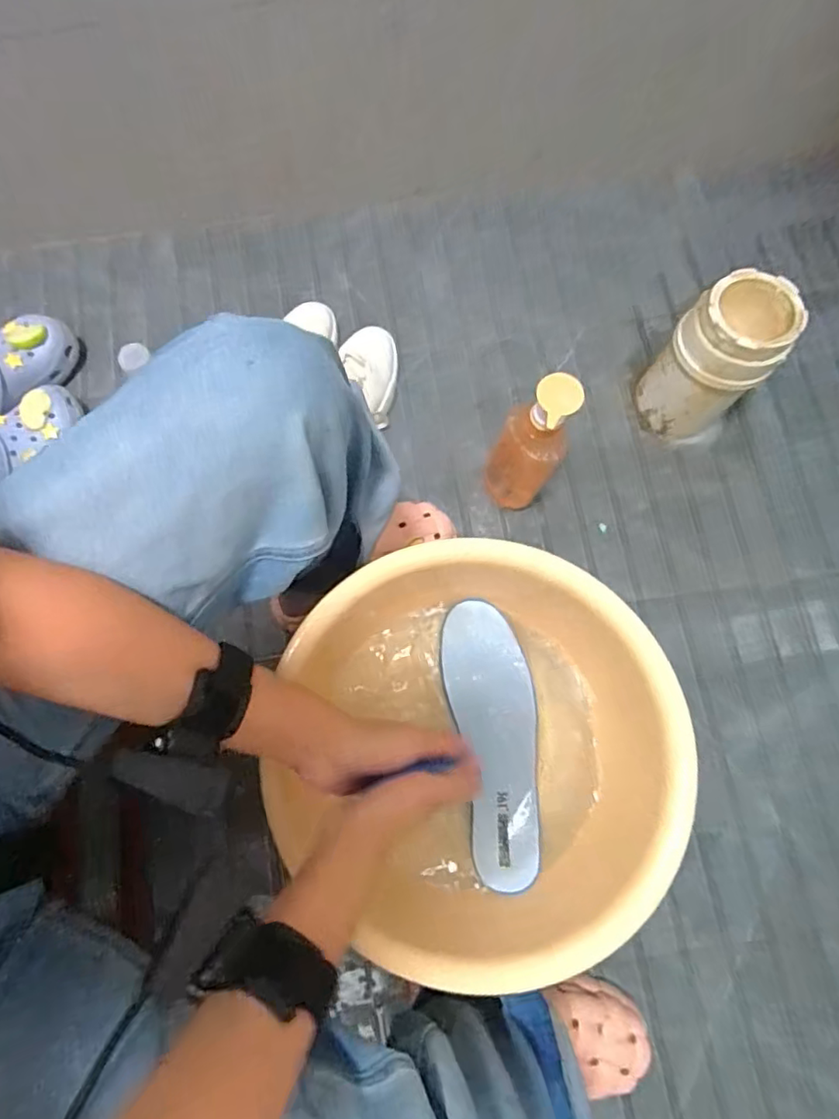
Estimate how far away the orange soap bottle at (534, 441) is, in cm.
64.4
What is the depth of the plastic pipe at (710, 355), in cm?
69.2
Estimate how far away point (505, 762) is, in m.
0.50
